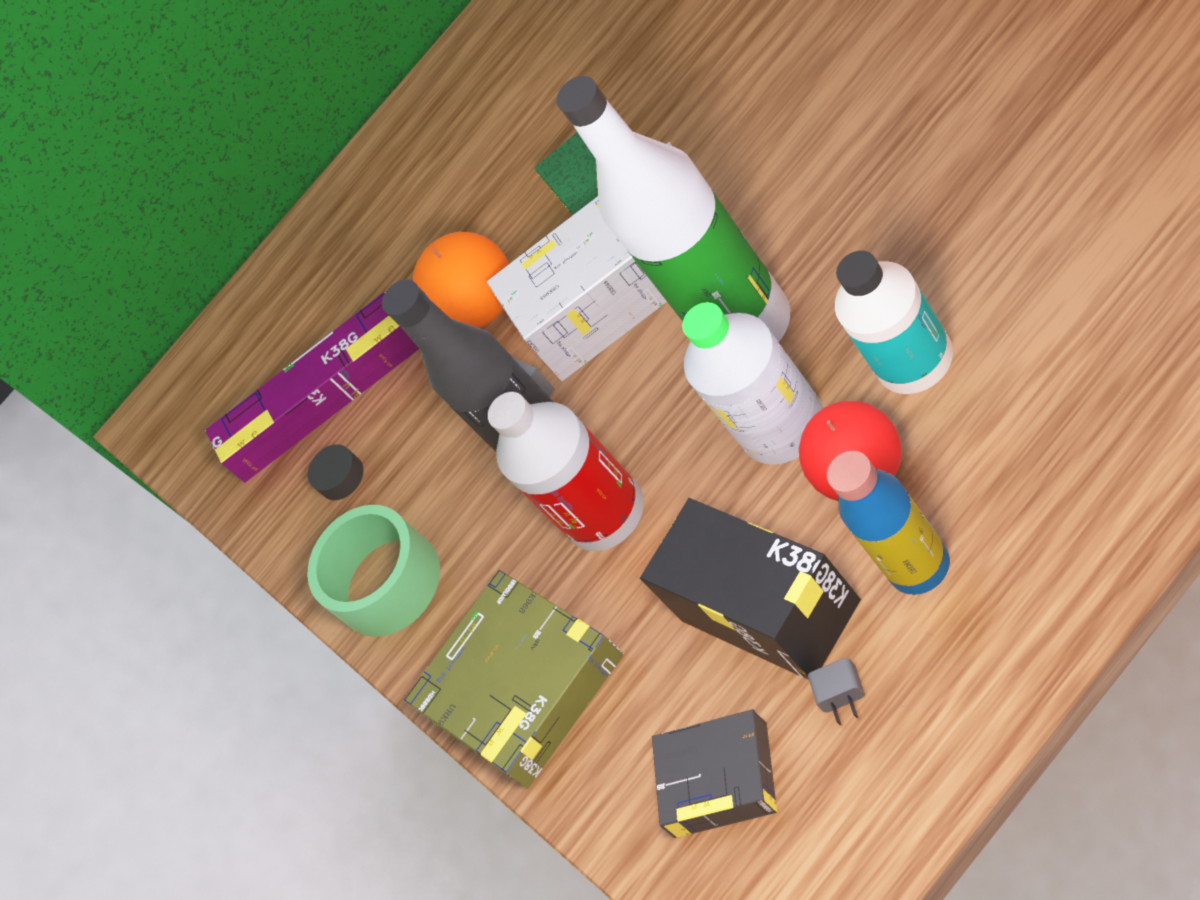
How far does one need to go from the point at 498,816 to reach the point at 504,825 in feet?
0.045

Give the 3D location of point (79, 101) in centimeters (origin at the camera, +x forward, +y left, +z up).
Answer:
(183.0, 43.9, 29.4)

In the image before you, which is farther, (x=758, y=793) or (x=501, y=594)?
(x=501, y=594)

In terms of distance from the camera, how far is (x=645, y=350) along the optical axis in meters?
1.731

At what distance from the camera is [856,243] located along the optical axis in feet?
5.542

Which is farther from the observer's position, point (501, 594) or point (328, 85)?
point (328, 85)

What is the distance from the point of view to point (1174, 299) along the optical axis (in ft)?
5.054

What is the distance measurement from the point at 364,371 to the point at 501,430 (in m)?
0.315

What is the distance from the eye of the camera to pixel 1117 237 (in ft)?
5.204

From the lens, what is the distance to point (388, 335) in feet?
5.948

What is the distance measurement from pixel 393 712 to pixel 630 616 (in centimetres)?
89.9

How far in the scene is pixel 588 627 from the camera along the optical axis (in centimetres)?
158.4

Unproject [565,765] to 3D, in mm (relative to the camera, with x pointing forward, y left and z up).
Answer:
(1578, 25, -229)

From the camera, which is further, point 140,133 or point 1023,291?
point 140,133

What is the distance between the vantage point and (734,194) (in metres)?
1.768

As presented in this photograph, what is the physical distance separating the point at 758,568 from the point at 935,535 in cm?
12.4

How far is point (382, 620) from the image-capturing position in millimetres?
1688
